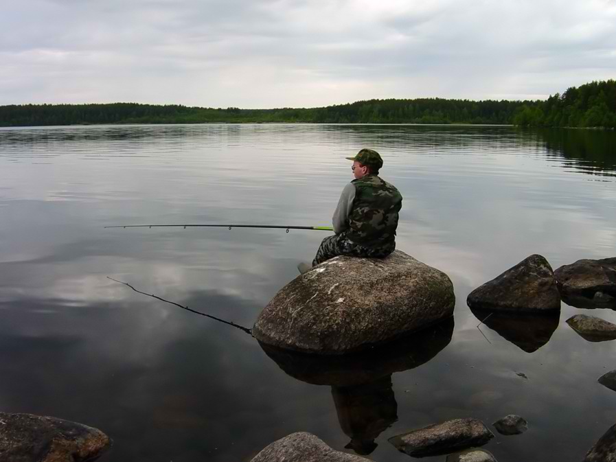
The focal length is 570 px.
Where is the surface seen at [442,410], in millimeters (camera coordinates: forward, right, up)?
(6382, 1508, -2007)

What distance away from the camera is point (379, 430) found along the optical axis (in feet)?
19.7

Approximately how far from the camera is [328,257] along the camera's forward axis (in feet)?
31.7

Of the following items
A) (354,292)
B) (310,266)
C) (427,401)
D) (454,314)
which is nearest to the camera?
(427,401)

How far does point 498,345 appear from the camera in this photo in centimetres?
838

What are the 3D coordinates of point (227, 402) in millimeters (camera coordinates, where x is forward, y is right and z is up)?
(6481, -913, -1952)

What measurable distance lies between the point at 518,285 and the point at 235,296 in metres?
4.99

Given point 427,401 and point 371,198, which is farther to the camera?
point 371,198

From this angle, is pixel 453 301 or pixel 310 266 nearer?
pixel 453 301

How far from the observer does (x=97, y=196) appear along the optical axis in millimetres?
23052

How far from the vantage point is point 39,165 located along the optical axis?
36730mm

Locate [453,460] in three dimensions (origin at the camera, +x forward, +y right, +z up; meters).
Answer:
(5.36, 1.37, -2.16)

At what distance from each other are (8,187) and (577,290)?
23.9m

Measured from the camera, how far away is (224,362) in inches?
298

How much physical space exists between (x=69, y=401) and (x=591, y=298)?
9005 mm

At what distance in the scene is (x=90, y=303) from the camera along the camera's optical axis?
9.81 meters

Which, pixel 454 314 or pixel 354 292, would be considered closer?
pixel 354 292

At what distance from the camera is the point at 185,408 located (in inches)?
249

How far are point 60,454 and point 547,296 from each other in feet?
25.9

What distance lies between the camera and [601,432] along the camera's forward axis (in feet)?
19.4

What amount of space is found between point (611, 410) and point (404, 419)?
2.35m

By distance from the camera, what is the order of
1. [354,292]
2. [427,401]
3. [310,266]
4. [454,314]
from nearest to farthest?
[427,401] < [354,292] < [454,314] < [310,266]

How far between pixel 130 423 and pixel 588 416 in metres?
4.96
